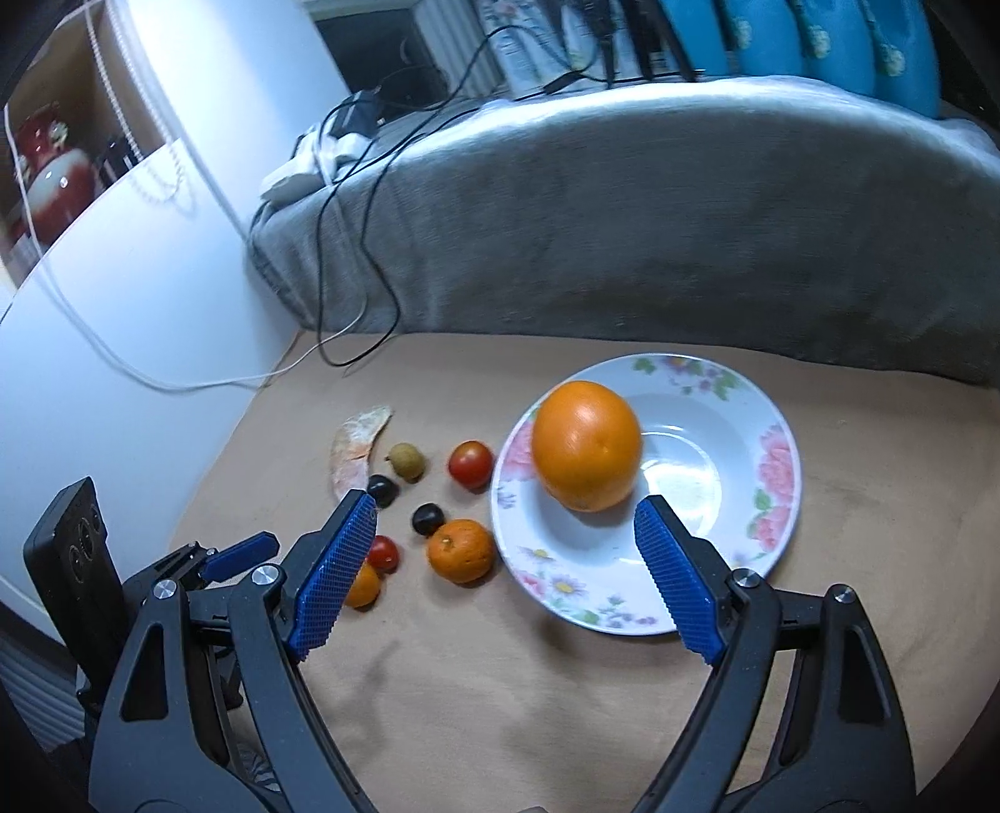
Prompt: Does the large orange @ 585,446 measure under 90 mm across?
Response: yes

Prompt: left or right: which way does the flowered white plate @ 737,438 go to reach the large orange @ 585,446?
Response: left

